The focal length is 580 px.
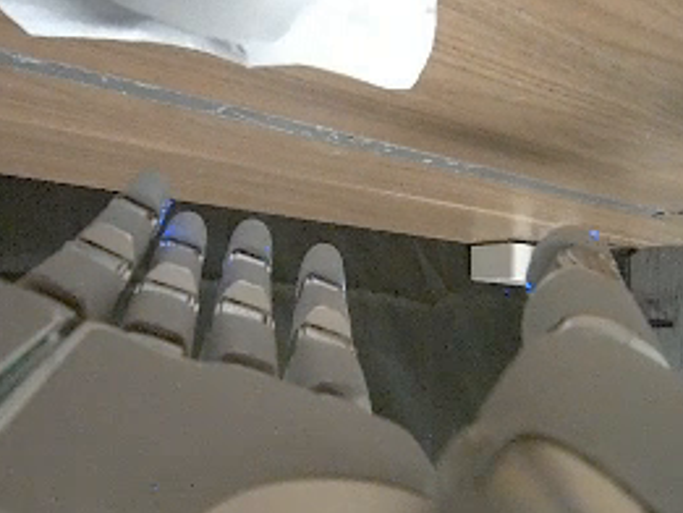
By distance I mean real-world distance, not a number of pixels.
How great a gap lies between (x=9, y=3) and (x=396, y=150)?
248 millimetres

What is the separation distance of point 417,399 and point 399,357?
0.053 m

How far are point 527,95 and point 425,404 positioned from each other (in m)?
0.487

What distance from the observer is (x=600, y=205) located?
1.723ft

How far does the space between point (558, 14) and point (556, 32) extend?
0.014 m

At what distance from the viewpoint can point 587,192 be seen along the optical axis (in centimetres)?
47.9

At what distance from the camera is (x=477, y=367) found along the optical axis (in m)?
0.767

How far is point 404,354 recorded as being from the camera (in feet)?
2.306

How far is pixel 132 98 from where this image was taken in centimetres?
29.3

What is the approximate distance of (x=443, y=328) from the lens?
0.742m

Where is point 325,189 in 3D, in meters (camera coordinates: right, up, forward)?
(-0.015, 0.053, 0.495)

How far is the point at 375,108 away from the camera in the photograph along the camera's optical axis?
306 mm

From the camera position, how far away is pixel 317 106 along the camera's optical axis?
0.995ft

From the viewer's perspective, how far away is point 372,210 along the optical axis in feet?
1.924

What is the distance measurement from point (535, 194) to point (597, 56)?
259mm

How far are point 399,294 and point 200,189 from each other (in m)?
0.300

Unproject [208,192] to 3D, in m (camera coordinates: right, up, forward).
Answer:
(-0.121, 0.053, 0.509)

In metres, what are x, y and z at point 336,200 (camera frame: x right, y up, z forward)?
(-0.007, 0.049, 0.539)
